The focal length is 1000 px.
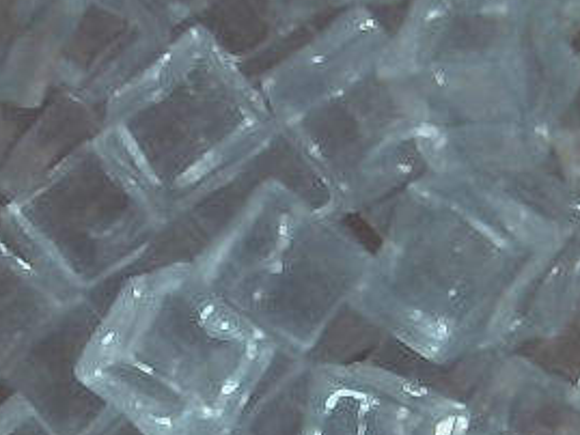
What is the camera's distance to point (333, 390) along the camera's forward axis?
0.164 metres

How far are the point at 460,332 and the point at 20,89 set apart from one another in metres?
0.081

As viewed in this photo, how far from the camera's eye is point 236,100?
174 millimetres

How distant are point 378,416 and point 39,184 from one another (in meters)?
0.069

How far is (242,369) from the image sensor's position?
0.164 m

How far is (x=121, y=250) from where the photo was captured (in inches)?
6.69

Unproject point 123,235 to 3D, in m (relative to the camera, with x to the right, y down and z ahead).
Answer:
(-0.028, 0.003, 0.170)

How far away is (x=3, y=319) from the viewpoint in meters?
0.167

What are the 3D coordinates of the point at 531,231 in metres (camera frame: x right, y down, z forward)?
(0.037, 0.002, 0.162)

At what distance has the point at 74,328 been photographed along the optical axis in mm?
169

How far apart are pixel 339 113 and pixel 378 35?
13 mm

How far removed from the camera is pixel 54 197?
0.170 meters

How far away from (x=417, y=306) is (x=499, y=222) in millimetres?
18

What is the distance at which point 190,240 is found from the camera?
171mm

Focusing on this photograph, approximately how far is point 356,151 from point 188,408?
5.1 centimetres

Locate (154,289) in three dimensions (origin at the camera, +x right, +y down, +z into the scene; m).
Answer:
(-0.022, 0.012, 0.165)

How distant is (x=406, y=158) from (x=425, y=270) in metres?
0.019

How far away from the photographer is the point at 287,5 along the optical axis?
0.173 meters
